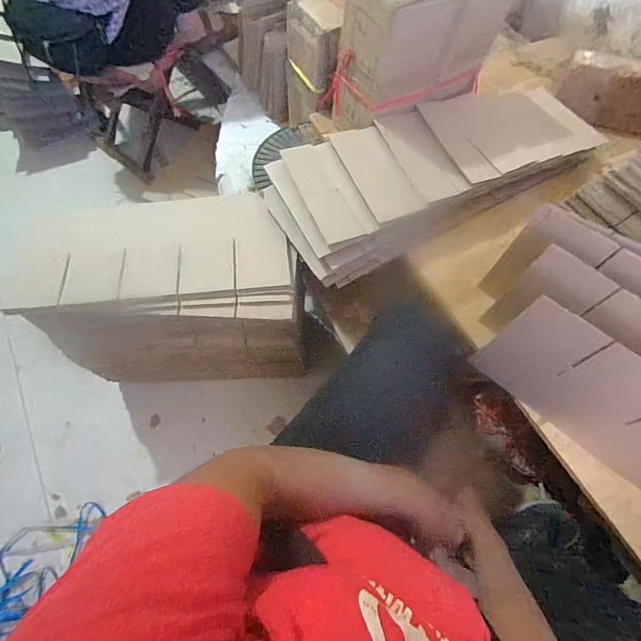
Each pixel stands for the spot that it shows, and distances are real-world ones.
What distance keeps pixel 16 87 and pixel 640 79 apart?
1.71m

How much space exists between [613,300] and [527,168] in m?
0.40

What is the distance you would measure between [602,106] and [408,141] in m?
0.56

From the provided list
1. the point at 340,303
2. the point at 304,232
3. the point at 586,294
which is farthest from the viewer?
the point at 340,303

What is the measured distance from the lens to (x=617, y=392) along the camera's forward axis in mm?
539

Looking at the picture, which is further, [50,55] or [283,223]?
[50,55]

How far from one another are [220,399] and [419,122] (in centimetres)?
74.9

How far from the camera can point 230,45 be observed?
109.8 cm

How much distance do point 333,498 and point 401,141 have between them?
2.058 ft

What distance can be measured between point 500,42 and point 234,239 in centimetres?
93.3

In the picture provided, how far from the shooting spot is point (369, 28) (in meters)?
0.61

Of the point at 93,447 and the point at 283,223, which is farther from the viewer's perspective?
the point at 93,447

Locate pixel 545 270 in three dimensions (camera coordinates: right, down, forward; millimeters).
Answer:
(305, -68, 514)

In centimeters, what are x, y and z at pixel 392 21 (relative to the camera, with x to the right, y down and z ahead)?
(11.0, -45.4, 57.4)

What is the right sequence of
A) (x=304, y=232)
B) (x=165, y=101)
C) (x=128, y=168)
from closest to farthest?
(x=304, y=232) → (x=165, y=101) → (x=128, y=168)

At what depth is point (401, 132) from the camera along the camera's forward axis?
722mm

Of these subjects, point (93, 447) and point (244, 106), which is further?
point (244, 106)

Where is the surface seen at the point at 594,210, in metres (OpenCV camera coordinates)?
(0.517, -0.208, 0.715)

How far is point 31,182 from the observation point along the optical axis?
1317mm

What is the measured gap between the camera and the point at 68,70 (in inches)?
37.93

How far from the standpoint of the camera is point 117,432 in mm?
967

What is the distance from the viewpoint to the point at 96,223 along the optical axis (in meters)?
0.67

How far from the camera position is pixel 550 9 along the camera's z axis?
1066mm
